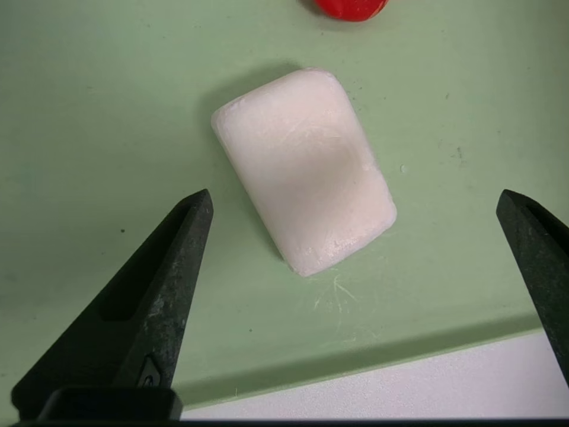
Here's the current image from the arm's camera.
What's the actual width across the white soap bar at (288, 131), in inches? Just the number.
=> 2.4
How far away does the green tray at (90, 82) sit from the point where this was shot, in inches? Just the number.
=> 6.7
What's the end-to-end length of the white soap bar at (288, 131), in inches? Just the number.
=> 3.4
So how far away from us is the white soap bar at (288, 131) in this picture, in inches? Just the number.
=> 6.8
